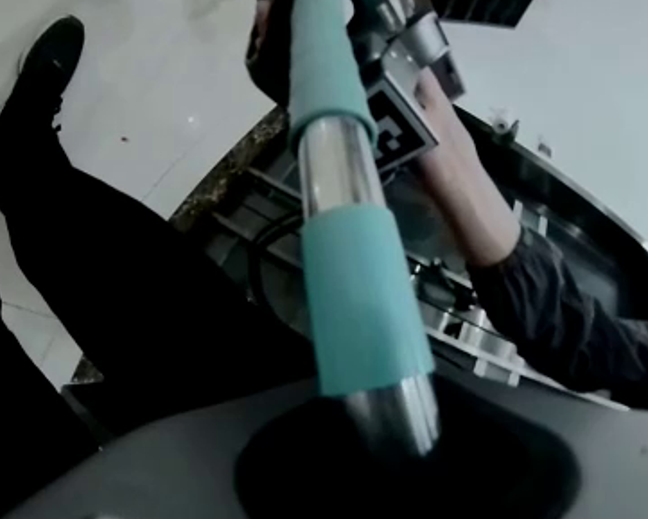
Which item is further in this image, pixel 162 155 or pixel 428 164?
pixel 162 155

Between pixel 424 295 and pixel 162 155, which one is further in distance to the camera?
pixel 424 295

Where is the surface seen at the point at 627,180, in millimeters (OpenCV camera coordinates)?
(1851, -492, 982)

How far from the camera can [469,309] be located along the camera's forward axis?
0.93m

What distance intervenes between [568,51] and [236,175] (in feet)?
8.40

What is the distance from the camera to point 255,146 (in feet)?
3.57

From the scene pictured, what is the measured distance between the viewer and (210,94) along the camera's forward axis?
31.07 inches

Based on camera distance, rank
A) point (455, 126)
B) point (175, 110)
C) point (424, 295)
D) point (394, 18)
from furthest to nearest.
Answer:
1. point (424, 295)
2. point (175, 110)
3. point (455, 126)
4. point (394, 18)

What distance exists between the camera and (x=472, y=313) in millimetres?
924

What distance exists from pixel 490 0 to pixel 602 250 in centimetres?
198.2

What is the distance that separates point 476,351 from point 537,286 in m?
0.82

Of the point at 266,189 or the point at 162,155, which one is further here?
the point at 266,189

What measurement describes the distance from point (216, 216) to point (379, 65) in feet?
3.32

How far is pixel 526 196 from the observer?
1.20m

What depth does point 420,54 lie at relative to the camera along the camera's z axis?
16.1cm

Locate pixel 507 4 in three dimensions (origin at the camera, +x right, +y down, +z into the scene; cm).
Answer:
(127.9, -199.7, 126.1)

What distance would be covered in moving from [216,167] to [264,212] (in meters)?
0.24

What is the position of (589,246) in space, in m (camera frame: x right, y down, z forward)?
(1.564, -0.059, 1.128)

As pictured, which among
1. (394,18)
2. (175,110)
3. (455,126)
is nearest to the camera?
(394,18)

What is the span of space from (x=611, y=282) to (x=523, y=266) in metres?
1.73

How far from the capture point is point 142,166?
0.72 m

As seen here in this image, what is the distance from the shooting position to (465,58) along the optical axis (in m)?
1.28

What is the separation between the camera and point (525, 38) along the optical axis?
4.384ft
